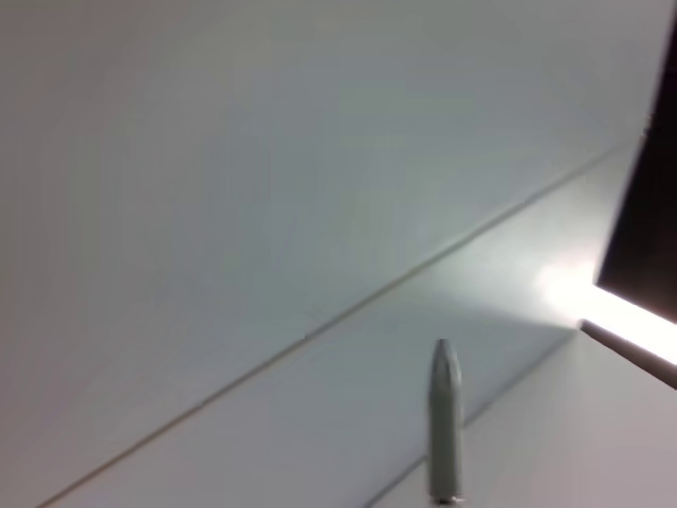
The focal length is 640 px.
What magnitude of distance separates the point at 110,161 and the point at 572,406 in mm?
878

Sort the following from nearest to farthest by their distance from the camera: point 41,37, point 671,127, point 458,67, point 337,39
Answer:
point 41,37 → point 337,39 → point 458,67 → point 671,127

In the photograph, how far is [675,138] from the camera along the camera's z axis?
2.83 meters

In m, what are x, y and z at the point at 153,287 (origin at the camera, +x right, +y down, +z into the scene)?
(-0.126, 0.022, 0.457)

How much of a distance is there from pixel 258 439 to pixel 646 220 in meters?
2.98

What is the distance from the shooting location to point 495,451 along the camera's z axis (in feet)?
3.19

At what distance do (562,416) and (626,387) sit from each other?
0.445 feet

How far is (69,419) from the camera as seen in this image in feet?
1.52

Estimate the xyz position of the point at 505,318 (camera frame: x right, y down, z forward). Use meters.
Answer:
(0.245, 0.086, 0.912)

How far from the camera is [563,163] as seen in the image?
79.6 centimetres

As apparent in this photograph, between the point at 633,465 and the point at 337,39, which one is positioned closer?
the point at 337,39

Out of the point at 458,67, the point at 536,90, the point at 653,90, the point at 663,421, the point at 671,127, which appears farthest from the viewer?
the point at 671,127

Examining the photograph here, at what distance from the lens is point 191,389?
0.53 meters

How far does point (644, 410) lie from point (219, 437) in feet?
2.47

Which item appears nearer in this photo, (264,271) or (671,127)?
(264,271)

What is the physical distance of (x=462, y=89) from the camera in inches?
23.12

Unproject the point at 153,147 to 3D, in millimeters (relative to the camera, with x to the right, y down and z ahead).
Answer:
(-112, -69, 408)

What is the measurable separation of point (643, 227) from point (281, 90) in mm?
3125

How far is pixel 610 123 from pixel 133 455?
2.264ft

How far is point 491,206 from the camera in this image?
0.73m

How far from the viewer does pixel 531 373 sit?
1.09m

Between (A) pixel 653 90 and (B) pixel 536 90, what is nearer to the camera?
(B) pixel 536 90

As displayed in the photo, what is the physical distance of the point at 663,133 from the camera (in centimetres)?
286.1
